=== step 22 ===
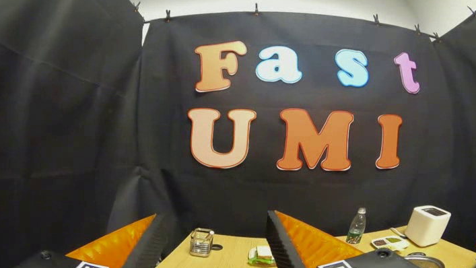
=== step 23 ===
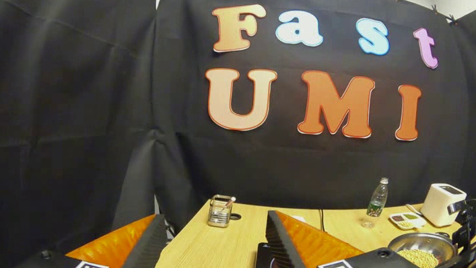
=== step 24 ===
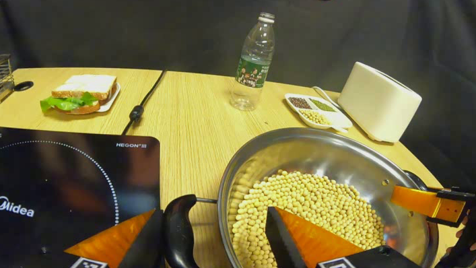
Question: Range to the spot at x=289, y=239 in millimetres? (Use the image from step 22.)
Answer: Roughly 111mm from the viewpoint.

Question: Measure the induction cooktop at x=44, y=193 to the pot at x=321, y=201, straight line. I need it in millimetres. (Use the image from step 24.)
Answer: Estimated: 323mm.

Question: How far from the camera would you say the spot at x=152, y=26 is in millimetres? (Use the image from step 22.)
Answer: Maybe 1083mm.

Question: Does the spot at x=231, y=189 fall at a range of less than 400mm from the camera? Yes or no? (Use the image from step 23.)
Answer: No

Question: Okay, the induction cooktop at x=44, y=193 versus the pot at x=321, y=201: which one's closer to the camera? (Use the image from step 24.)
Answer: the induction cooktop

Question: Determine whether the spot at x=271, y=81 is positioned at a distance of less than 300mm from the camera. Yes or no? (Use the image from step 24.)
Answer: No

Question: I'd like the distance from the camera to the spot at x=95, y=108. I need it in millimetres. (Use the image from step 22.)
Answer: Close to 737mm.

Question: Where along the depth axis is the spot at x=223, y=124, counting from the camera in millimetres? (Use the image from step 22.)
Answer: Roughly 1002mm.

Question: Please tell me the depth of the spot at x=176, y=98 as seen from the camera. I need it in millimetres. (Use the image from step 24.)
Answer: That's 436mm.

